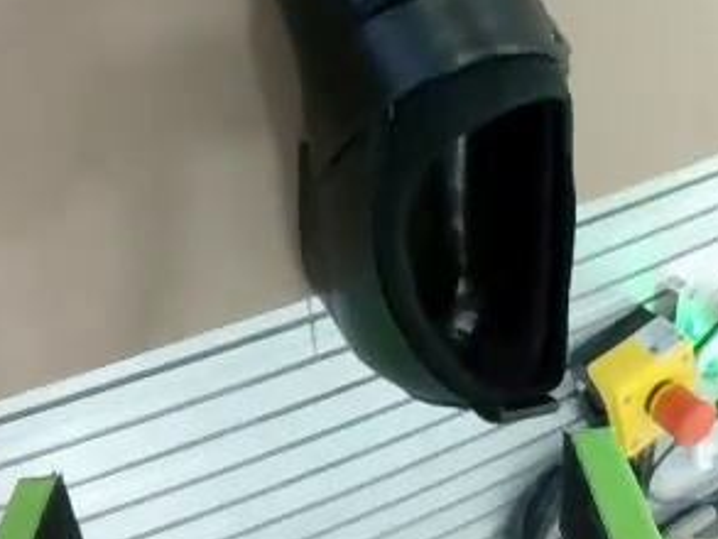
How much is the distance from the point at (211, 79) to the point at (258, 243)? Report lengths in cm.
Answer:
It comes to 6.5 cm.
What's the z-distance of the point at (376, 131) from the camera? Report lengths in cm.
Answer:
About 22.3 cm from the camera.
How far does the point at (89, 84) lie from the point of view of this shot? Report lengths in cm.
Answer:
Roughly 26.2 cm from the viewpoint.
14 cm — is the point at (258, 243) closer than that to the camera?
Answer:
Nope
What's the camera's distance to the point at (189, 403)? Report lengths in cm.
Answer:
I'd estimate 51.0 cm.
